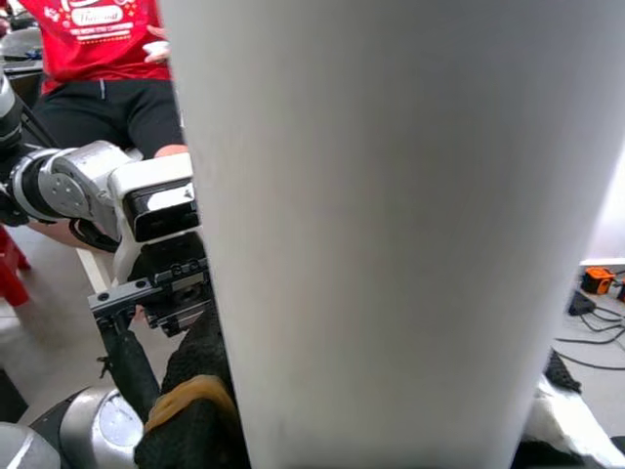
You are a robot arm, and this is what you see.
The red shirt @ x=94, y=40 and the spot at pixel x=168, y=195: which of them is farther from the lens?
the red shirt @ x=94, y=40
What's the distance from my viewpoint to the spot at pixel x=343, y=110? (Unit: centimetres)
4.2 centimetres
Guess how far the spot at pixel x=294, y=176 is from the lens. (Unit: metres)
0.046 metres
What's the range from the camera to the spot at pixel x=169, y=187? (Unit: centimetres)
17.9 centimetres
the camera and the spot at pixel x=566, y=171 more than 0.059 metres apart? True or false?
false
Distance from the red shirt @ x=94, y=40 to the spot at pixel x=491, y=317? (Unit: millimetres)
1131 millimetres
